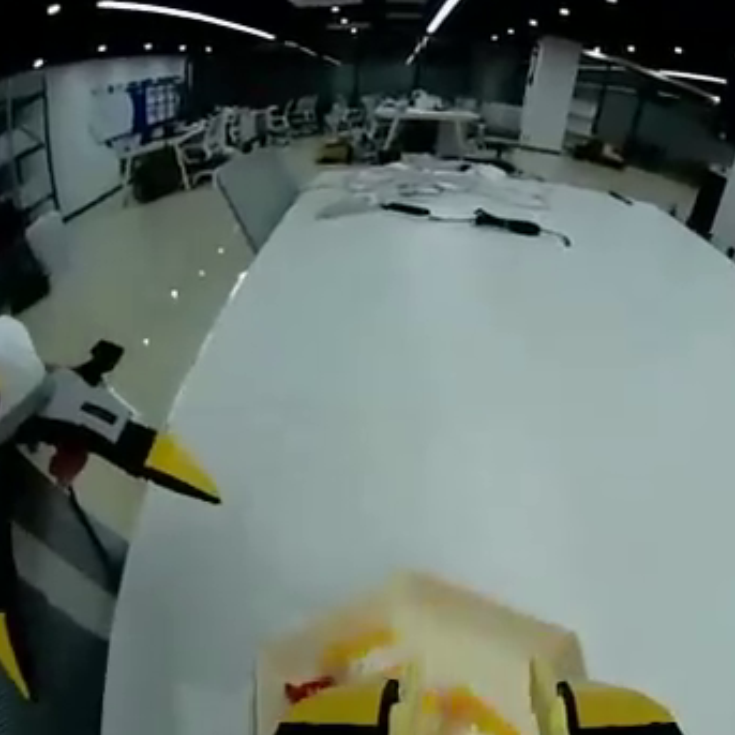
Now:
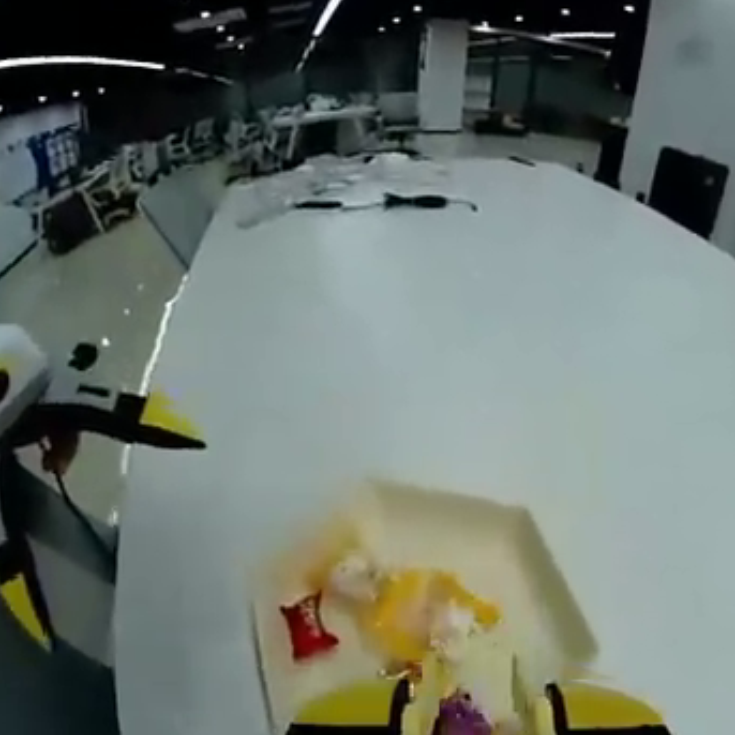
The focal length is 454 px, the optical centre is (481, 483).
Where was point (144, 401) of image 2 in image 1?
[154, 436]
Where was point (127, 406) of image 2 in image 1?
[134, 437]
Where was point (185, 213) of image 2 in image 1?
[266, 192]
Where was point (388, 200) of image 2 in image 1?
[479, 217]
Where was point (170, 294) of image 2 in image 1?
[244, 265]
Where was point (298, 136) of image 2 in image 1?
[398, 129]
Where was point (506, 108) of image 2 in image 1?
[608, 137]
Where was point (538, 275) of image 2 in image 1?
[627, 332]
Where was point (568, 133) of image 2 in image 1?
[667, 174]
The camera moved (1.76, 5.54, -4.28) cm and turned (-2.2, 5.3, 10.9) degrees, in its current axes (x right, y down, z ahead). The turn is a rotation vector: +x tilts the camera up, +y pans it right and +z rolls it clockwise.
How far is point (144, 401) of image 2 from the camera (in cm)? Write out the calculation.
Match in image 1: (154, 436)
Lens distortion: too large to triangulate
Depth ≈ 22.8 cm
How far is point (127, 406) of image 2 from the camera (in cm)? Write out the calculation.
Match in image 1: (134, 437)
Lens distortion: too large to triangulate
Depth ≈ 22.0 cm
